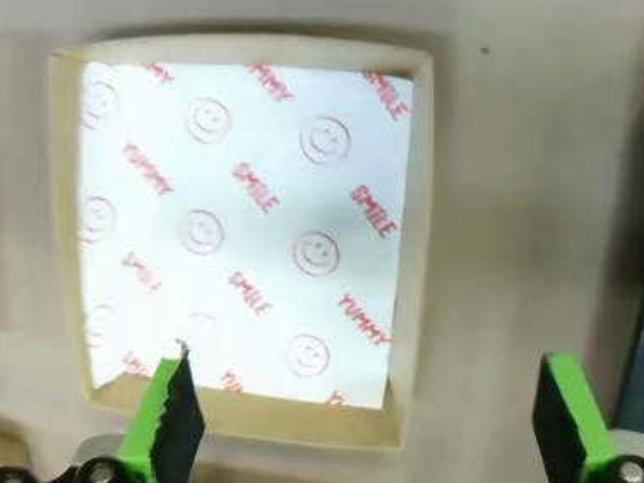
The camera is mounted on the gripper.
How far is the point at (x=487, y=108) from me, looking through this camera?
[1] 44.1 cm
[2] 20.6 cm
2
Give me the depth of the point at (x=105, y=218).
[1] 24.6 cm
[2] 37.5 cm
1
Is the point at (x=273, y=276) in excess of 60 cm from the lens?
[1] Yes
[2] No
2
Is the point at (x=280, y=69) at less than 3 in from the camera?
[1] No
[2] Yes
1
